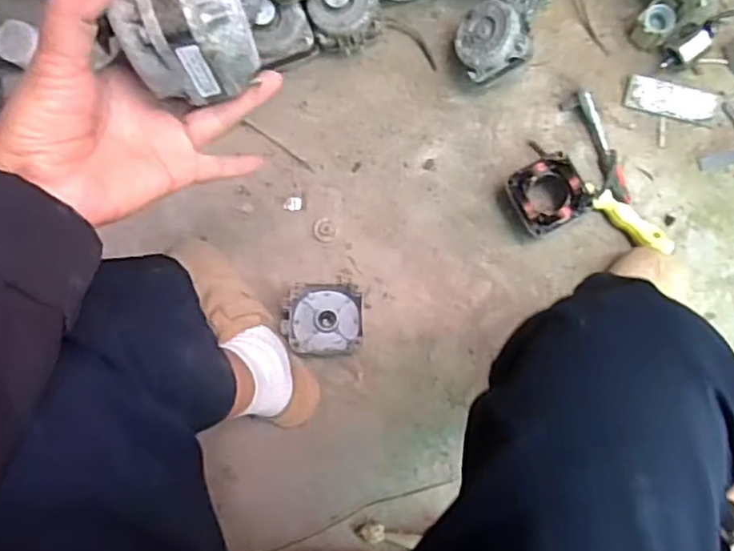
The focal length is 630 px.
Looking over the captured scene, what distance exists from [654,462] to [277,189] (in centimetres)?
60.8

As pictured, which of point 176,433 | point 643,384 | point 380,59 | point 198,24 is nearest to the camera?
point 643,384

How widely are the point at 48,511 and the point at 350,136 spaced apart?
0.533 metres

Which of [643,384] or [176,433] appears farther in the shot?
[176,433]

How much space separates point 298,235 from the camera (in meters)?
0.793

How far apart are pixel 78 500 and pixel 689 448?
31.8 centimetres

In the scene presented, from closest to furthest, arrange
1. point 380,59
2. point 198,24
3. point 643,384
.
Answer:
point 643,384, point 198,24, point 380,59

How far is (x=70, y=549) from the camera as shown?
36.9 cm

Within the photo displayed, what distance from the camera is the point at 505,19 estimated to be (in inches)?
26.53

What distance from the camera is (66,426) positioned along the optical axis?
0.381 meters

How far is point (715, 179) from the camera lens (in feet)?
2.286

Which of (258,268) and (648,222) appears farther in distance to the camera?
(258,268)

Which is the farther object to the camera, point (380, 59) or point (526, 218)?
point (380, 59)

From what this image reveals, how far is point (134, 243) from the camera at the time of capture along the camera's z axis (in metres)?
0.810

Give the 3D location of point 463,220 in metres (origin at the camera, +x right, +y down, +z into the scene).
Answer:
(0.120, -0.067, 0.761)

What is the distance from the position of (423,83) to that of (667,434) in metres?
0.593

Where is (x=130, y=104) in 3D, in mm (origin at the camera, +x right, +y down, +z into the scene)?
(-130, -98, 386)

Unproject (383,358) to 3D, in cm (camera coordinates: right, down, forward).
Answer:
(2.5, 9.9, 77.5)

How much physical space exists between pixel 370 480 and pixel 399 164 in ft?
1.252

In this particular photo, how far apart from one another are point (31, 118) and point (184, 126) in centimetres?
8.3

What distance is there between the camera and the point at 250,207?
802 mm

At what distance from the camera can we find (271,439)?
78.6cm

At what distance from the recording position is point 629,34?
712 mm
